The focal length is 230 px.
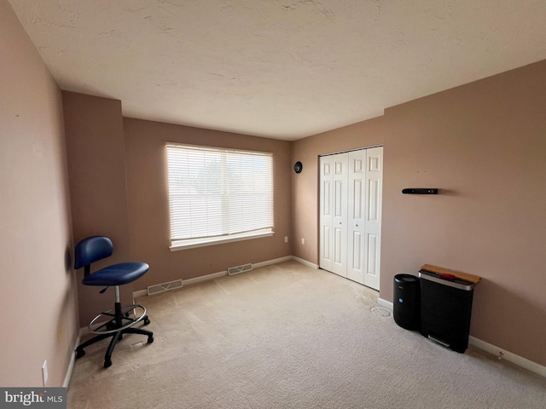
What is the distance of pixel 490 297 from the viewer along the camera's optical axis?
207 cm

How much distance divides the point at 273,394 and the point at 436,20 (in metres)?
2.66

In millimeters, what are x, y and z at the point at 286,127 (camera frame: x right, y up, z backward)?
(209, 1219, -3607)

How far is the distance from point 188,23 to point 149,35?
0.99ft

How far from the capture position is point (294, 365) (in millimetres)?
1968

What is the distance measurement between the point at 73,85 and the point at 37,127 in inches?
35.3

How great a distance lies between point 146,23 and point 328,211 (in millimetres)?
3393

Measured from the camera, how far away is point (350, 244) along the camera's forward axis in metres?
3.67

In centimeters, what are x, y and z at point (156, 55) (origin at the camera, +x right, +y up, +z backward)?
(-85, 108, -166)

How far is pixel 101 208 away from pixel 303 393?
2.56 metres

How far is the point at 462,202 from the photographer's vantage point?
2211 mm

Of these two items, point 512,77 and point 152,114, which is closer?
point 512,77

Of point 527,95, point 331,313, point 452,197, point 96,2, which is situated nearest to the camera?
point 96,2

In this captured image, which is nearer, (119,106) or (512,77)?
(512,77)

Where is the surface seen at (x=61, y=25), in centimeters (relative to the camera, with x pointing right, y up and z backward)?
(-125, 105, -135)

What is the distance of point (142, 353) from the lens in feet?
6.93

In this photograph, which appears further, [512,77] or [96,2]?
[512,77]

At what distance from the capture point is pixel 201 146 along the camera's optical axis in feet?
11.7

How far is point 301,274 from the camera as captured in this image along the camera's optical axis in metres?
3.99

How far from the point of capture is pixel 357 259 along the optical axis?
11.7 feet

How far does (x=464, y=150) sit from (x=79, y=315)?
4.19m

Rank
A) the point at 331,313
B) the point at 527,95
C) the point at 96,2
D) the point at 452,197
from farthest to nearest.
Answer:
the point at 331,313 > the point at 452,197 > the point at 527,95 > the point at 96,2

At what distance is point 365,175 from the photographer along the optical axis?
3359 millimetres
